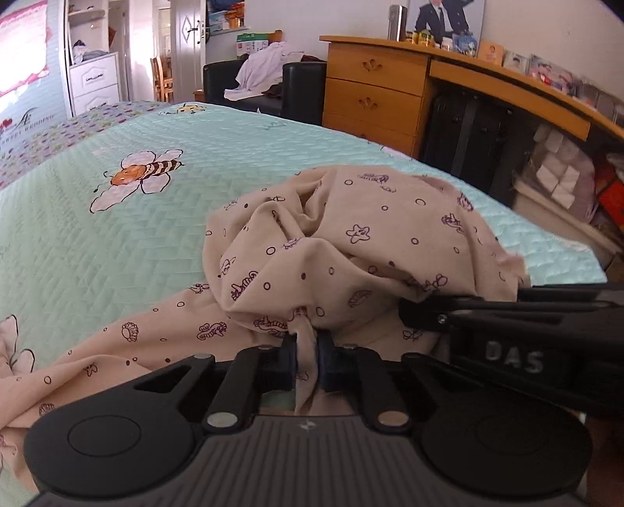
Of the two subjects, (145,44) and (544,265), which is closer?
(544,265)

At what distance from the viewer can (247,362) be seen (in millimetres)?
88

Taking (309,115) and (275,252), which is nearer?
(275,252)

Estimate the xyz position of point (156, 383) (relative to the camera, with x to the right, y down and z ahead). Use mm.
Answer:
(-45, 36, 73)

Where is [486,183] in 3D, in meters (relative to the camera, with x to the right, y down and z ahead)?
(0.673, -0.304, 0.910)

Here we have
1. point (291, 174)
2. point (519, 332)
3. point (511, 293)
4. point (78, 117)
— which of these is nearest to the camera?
point (519, 332)

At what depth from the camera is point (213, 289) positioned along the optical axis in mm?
159

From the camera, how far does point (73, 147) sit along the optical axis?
1.587ft

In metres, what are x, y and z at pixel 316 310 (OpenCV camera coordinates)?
(0.004, 0.021, 0.134)

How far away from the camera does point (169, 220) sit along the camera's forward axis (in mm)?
245

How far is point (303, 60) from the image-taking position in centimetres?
137.5

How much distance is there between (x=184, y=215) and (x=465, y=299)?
0.24 metres

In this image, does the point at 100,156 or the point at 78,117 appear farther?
the point at 78,117

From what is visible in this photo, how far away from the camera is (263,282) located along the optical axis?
0.14m

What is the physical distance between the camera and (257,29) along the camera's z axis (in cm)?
159.2

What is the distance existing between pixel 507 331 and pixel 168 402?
9.6cm

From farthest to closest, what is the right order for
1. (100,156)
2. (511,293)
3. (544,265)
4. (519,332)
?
(100,156), (544,265), (511,293), (519,332)

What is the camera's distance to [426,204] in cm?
14.2

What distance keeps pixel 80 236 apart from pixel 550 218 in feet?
4.08

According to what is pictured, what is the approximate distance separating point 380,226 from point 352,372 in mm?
72

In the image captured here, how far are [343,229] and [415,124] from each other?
3.039 ft

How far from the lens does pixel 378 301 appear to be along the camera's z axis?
13.4 centimetres

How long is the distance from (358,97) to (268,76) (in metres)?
0.70
